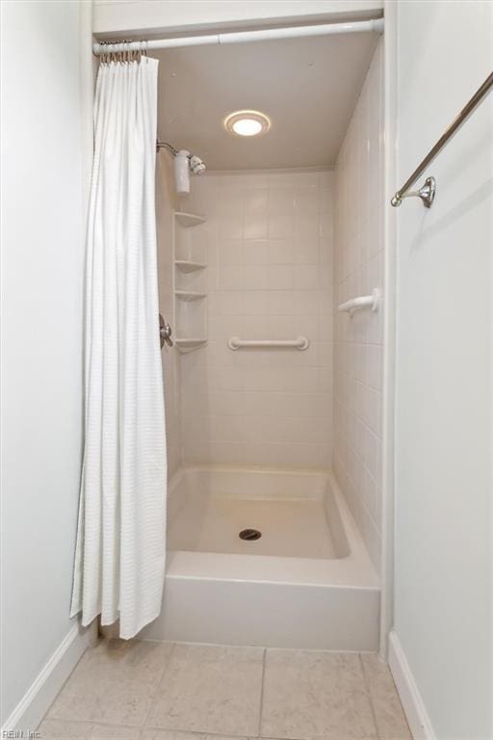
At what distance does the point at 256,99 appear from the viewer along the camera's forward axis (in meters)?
1.49

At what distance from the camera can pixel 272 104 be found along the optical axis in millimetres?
1521

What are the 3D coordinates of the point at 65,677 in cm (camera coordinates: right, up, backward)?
(-53, -90, -109)

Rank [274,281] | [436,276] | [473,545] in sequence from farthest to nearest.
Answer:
[274,281] > [436,276] > [473,545]

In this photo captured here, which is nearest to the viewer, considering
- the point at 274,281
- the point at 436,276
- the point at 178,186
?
the point at 436,276

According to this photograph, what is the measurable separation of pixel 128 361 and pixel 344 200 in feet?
4.53

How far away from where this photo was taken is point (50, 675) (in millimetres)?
1019

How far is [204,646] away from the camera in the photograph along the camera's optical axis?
123cm

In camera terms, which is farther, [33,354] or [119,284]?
[119,284]

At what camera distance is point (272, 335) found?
7.40 ft

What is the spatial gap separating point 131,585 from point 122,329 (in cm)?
78

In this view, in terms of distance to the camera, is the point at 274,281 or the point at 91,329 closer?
the point at 91,329

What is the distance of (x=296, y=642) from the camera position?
3.97 ft

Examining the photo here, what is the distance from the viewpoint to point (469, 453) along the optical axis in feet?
2.27

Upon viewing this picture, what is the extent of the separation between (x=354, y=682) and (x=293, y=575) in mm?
320

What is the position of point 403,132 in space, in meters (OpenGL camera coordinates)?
(0.44, 0.66, -1.03)

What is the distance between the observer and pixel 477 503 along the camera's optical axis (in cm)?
66

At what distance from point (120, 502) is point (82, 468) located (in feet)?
0.56

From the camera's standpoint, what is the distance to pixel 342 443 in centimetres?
193

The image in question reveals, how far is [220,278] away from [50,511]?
62.7 inches

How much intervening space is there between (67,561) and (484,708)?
3.48 ft

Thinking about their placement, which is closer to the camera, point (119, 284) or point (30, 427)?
point (30, 427)

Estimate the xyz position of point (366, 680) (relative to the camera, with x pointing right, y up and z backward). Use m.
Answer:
(0.35, -0.92, -1.10)
